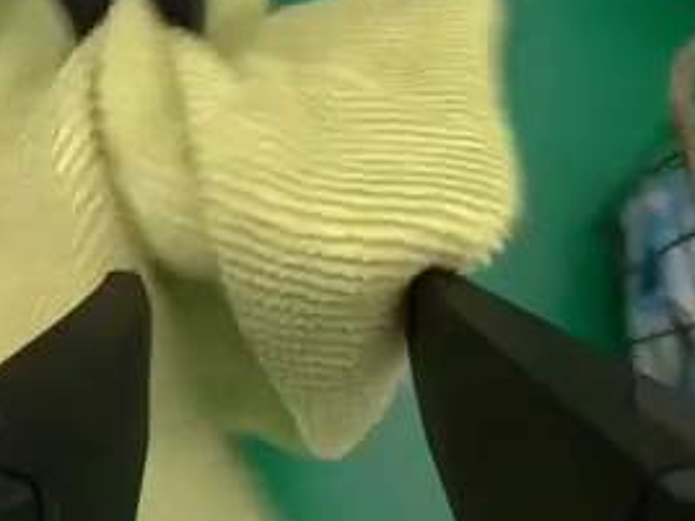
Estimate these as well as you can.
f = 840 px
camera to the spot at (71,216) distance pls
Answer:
0.125 m
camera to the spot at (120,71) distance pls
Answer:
0.122 m
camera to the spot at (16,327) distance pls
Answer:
0.138 m
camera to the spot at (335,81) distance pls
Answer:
0.127 m
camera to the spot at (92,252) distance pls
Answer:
0.125 m
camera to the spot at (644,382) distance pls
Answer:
0.080 m
